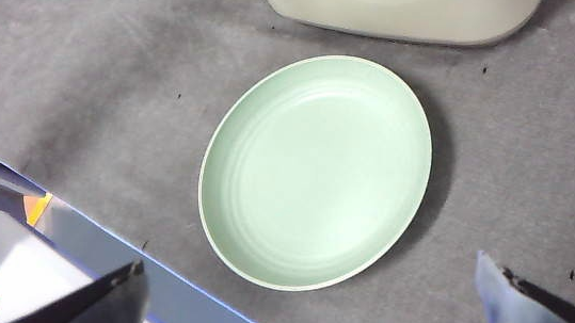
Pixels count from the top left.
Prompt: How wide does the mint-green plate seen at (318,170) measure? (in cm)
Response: 19.7 cm.

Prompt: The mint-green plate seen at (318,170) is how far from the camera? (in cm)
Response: 39.2 cm.

